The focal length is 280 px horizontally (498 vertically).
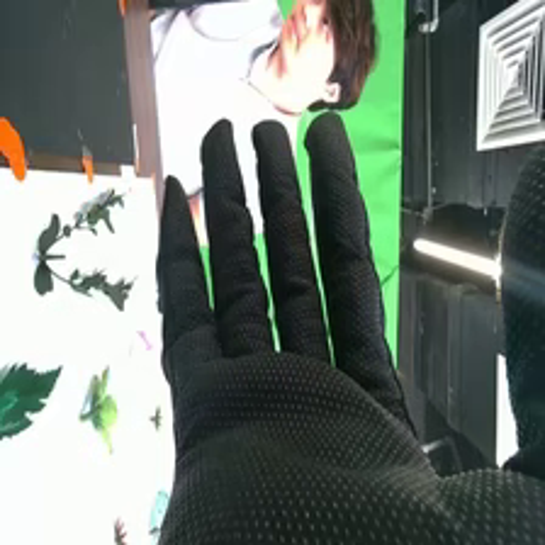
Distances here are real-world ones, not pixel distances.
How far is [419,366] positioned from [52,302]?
7.703 feet

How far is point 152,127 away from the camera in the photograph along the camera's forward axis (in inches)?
16.11

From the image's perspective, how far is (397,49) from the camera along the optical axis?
121.1cm

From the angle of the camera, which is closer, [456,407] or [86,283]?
[86,283]

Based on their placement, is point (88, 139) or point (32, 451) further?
point (88, 139)

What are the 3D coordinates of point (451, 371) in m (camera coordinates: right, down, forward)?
(1.199, 0.388, 1.859)

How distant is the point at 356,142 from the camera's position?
1.24 meters

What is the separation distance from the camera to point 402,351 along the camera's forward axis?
2269 mm

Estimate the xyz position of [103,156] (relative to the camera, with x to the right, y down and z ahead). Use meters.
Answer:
(-0.165, -0.061, 0.262)

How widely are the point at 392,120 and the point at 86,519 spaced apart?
1.32m

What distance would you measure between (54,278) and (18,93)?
6.8cm

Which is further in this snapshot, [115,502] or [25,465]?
[115,502]

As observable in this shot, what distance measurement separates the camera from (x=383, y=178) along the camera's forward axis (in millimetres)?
1268

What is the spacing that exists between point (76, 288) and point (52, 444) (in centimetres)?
6.6

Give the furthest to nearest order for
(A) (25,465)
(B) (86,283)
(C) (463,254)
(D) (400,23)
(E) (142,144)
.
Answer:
(C) (463,254) → (D) (400,23) → (E) (142,144) → (B) (86,283) → (A) (25,465)

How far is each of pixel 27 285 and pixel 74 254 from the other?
0.05 meters

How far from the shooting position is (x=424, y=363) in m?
2.07

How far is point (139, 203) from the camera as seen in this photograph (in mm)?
348

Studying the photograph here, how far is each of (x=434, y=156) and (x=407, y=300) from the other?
2.216 ft

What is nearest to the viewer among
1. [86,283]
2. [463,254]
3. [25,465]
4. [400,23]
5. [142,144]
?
[25,465]

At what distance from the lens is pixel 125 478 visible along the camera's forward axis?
0.27 metres

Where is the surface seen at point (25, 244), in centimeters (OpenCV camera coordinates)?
(-15.3, -0.9, 16.6)

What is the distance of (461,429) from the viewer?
1.81 metres
